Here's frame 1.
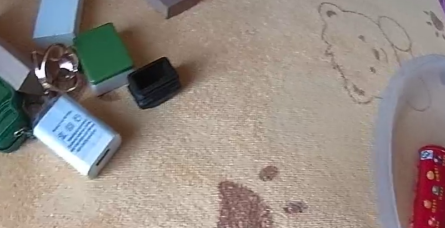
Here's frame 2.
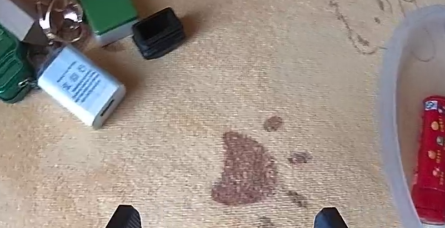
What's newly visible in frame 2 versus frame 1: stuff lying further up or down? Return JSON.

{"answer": "down"}

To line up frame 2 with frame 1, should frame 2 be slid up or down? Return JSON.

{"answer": "down"}

